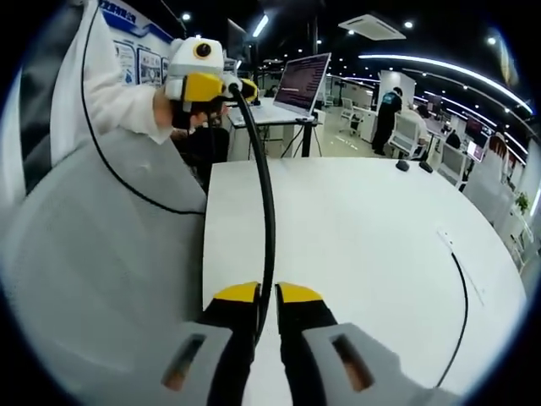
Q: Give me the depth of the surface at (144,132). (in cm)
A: I'd say 23.4 cm.
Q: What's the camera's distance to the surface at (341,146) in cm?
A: Somewhere near 310.0 cm.
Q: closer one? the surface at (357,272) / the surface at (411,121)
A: The surface at (357,272), I think.
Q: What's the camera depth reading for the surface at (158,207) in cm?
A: Roughly 25.7 cm.
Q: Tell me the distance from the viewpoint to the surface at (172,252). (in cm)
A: Approximately 25.3 cm.
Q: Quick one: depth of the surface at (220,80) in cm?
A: Roughly 11.6 cm from the viewpoint.
